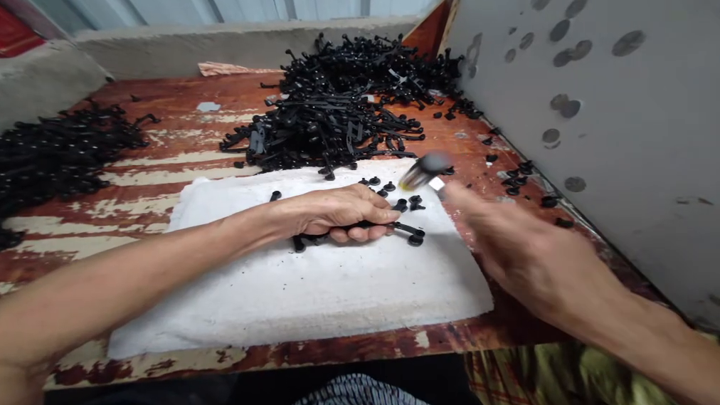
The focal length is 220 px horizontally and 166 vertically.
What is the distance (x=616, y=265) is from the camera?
0.850 feet

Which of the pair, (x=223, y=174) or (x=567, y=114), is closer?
(x=567, y=114)

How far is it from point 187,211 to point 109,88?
2.132 feet

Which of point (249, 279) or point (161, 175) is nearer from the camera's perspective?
point (249, 279)

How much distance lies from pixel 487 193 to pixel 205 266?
0.346 meters

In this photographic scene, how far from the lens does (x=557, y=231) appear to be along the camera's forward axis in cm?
15.6

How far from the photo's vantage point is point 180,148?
388 millimetres

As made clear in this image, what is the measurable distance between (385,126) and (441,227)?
27.2 cm

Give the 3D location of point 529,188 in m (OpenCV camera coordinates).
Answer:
(0.243, -0.028, 0.325)

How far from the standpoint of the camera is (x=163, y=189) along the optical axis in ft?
1.083

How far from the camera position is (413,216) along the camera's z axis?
0.275 m

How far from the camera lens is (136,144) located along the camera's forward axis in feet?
1.289

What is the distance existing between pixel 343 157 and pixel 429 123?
0.227 m

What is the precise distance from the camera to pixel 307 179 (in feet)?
1.021

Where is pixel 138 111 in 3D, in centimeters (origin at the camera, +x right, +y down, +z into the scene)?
(-50.1, -27.3, 46.3)

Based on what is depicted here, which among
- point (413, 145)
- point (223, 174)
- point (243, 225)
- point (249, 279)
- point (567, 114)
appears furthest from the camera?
point (413, 145)

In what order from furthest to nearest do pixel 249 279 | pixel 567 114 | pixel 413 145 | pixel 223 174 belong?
pixel 413 145 > pixel 223 174 > pixel 567 114 > pixel 249 279

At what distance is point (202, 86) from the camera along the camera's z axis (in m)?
0.539

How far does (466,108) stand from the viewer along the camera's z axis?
0.453 metres

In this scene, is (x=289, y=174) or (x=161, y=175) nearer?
(x=289, y=174)

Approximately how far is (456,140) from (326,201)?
0.325 m

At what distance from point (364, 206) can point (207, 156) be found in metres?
0.341

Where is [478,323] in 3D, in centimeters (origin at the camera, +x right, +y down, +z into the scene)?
(11.1, 14.9, 22.6)
